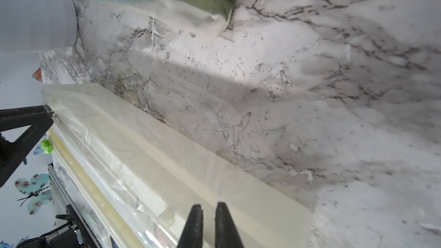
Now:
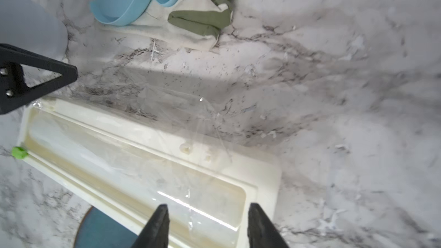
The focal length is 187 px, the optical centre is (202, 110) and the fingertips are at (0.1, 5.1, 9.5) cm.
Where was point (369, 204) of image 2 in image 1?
out of view
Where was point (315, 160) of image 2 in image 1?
[374, 231]
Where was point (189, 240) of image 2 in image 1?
out of view
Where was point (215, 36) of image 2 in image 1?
[225, 15]
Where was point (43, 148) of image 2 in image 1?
[62, 147]
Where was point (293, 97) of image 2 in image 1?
[350, 128]
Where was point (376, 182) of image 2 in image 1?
out of view
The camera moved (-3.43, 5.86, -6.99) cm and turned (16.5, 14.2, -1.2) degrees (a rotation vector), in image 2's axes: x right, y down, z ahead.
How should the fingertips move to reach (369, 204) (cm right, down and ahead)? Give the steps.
In image 1: out of view, so can't triangulate
Depth ≈ 16.2 cm
Right of the camera ≈ 14.6 cm
Down from the camera ≈ 7.7 cm
From the fingertips = (right, down, depth) - fingertips = (14.6, 7.7, 16.2) - (0.1, 5.1, 9.5) = (14.5, 2.6, 6.7) cm
Would the fingertips close on that exact spot? no
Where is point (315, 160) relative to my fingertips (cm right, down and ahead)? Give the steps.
In image 1: (374, 231)
Lens distortion: small
Corrected for the turn = (374, 231) rotated by (-16.5, -14.2, 1.2) degrees = (329, 294)
Parallax in y = 294 - 160 = 134 px
Pixels from centre = 294 - 110 = 184 px
Depth = (focal length * move down - pixels from centre * move ahead) / parallax = (187 * 5.86 - 184 * (-6.99)) / 134 = (1095.82 - (-1286.16)) / 134 = 2381.98 / 134 = 17.8 cm
Right of the camera ≈ 10.7 cm
Down from the camera ≈ 4.5 cm
From the fingertips = (right, down, depth) - fingertips = (10.7, 4.5, 17.8) - (0.1, 5.1, 9.5) = (10.6, -0.6, 8.3) cm
Would the fingertips close on that exact spot? no
